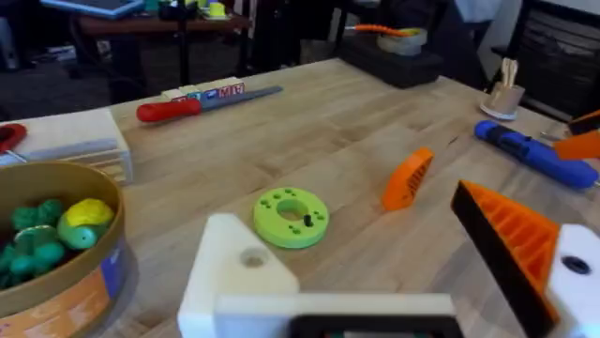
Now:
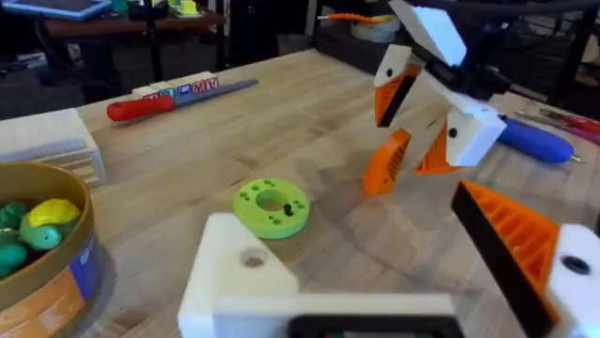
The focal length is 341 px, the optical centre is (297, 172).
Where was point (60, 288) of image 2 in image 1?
[90, 286]
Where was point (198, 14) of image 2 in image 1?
[225, 17]
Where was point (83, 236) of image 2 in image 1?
[115, 237]
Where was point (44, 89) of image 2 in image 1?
[72, 82]
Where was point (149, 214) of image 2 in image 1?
[173, 216]
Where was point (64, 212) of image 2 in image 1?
[99, 213]
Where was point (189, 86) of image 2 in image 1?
[216, 91]
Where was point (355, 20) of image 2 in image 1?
[382, 32]
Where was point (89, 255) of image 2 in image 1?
[118, 256]
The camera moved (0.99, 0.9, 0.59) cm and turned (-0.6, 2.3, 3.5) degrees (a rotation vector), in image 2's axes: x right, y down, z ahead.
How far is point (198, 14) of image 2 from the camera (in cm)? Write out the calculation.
In image 1: (225, 17)
Lens distortion: small
With the camera's turn undone = (225, 17) rotated by (0.6, -2.3, -3.5) degrees = (201, 16)
Shift in x = 201 − 198 = 3 px, too small to triangulate
Estimated depth ≈ 149.1 cm
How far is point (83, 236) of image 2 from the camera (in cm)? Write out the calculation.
In image 1: (115, 237)
Lens distortion: small
With the camera's turn undone = (115, 237) rotated by (0.6, -2.3, -3.5) degrees = (102, 246)
Shift in x = 102 − 83 = 19 px
Pixels from centre = 102 − 297 = -195 px
Depth = (focal length × move right − pixels from centre × move ahead) / shift = (341 × 0.99 − (-195) × 0.59) / 19 = (337.59 − (-115.05)) / 19 = 452.64 / 19 = 23.8 cm
